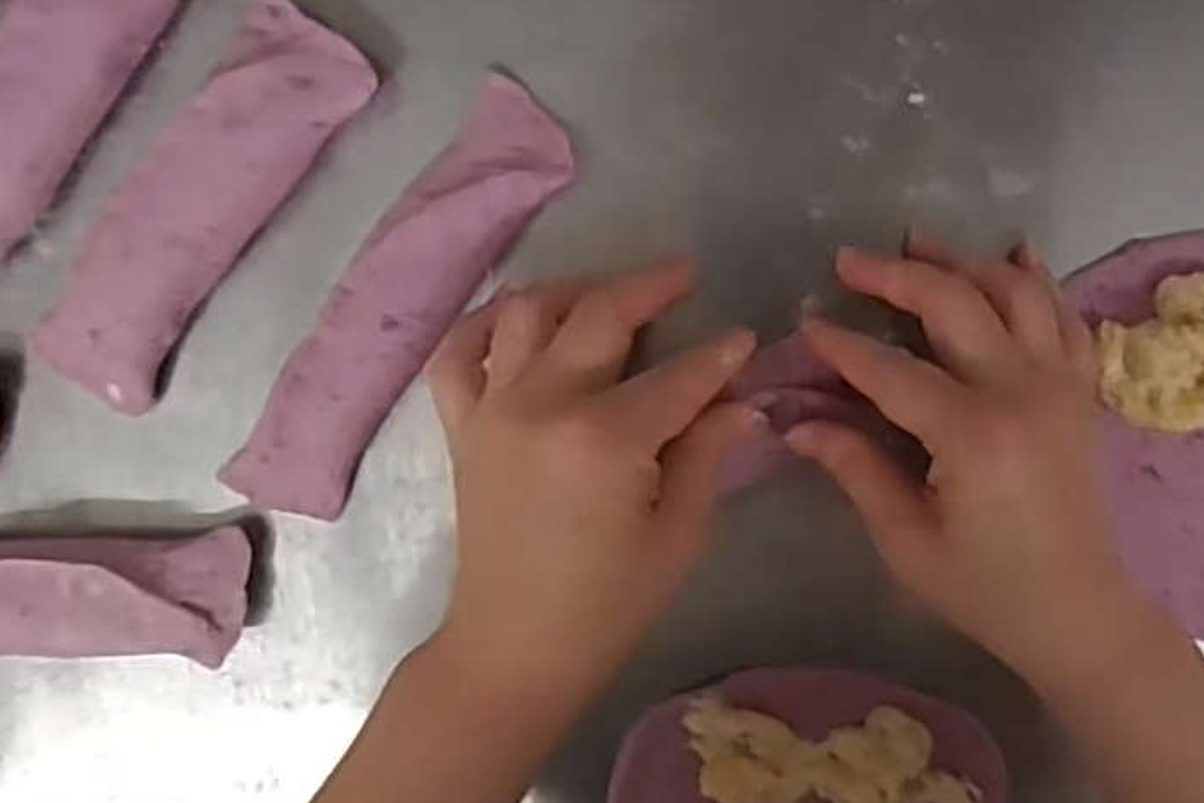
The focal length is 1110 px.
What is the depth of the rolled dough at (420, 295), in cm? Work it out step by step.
Opposite edges: (542, 103), (262, 507)
Physical span ≈ 17.0 cm
Apparent span = √((542 - 262)² + (507 - 103)²) = 492 px
Depth = focal length × physical span / apparent span = 1110 × 17.0 / 492 = 38.4 cm
